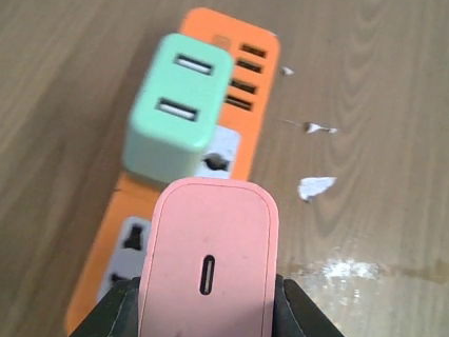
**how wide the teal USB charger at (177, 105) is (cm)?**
2.5

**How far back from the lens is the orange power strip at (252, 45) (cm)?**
20.1

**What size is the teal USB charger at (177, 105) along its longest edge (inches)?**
2.0

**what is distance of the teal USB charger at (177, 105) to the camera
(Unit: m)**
0.128

